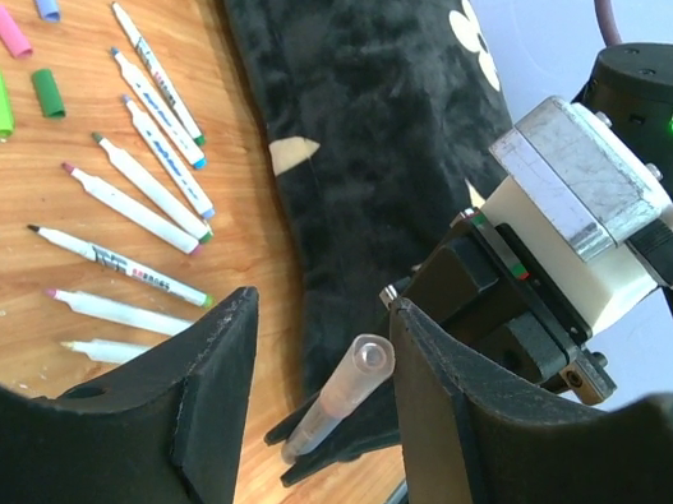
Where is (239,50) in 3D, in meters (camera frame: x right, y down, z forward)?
(-0.095, -0.197, 0.481)

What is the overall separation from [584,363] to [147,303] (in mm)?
269

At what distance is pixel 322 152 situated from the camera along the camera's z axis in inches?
17.71

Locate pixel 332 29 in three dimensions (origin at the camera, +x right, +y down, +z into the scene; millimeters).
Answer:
(-3, -201, 446)

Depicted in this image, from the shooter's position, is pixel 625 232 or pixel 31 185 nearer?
pixel 625 232

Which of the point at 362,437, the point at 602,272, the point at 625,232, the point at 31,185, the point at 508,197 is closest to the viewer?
the point at 625,232

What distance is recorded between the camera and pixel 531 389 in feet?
0.271

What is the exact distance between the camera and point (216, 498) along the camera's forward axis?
0.107 meters

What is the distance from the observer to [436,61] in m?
0.450

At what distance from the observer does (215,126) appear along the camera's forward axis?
0.454 metres

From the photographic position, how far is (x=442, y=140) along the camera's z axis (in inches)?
16.94

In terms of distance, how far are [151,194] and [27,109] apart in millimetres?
93

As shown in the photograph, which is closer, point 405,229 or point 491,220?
point 491,220

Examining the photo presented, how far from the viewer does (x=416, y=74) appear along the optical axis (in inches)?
17.01

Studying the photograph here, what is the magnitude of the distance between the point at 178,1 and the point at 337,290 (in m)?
0.313

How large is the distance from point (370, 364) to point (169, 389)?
0.070 m

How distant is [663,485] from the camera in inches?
1.47

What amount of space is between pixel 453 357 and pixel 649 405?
5.9cm

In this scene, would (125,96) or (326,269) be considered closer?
(125,96)

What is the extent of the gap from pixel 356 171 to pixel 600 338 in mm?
450

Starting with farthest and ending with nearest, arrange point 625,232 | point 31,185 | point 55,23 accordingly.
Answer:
point 55,23 > point 31,185 > point 625,232

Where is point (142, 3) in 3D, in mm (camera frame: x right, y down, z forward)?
(-169, -217, 424)

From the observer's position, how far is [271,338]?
42.4 centimetres
